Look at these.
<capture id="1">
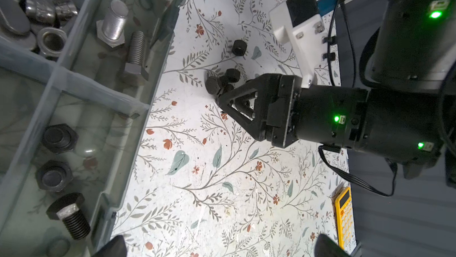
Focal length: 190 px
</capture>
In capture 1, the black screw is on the left.
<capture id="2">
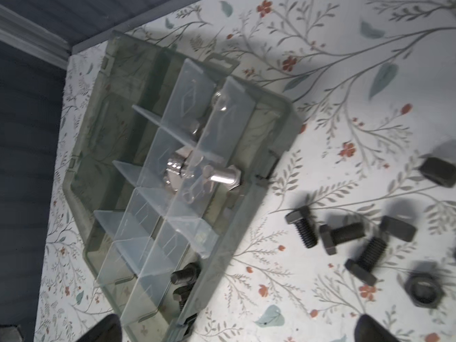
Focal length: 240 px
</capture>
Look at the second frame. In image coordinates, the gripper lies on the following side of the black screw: left.
